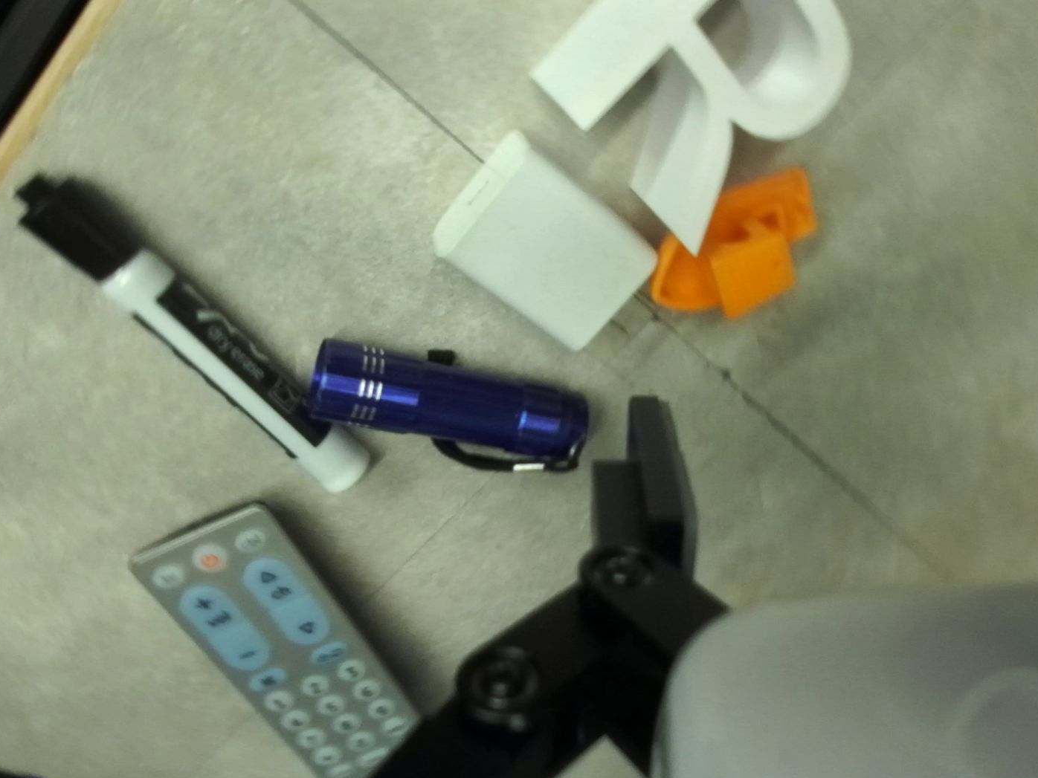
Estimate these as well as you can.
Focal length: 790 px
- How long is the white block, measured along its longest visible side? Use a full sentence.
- The true length of the white block, not its pixel size, is 5.6 cm.
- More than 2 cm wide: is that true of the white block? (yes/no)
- yes
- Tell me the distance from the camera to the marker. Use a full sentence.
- The marker lies at roughly 22.3 cm from the camera.
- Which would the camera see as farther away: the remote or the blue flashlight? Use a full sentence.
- Of the pair the remote and the blue flashlight, the one farther out is the remote.
